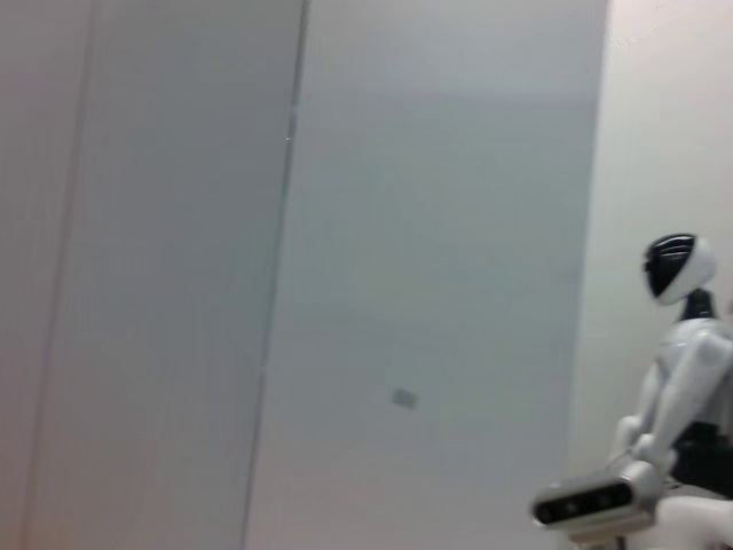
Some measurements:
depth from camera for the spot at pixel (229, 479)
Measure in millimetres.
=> 888 mm
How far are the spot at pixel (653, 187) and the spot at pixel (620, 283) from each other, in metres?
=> 0.502 m
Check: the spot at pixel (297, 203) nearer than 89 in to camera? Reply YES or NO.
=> YES
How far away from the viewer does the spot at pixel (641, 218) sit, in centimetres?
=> 283.4 cm
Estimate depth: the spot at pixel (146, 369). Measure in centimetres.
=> 69.8 cm
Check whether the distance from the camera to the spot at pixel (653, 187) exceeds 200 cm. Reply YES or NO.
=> YES
